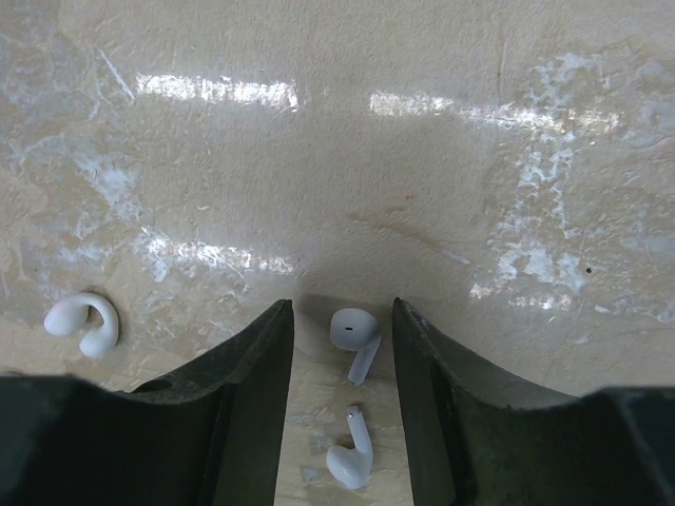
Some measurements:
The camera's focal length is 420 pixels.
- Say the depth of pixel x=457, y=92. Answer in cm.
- 13.1 centimetres
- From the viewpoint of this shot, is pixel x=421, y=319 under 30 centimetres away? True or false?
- true
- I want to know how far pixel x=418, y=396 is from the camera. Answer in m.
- 0.098 metres
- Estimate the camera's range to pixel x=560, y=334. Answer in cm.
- 14.5 centimetres
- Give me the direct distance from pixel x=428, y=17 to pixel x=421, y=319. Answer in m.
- 0.093 metres
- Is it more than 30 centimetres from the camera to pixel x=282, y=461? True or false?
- false
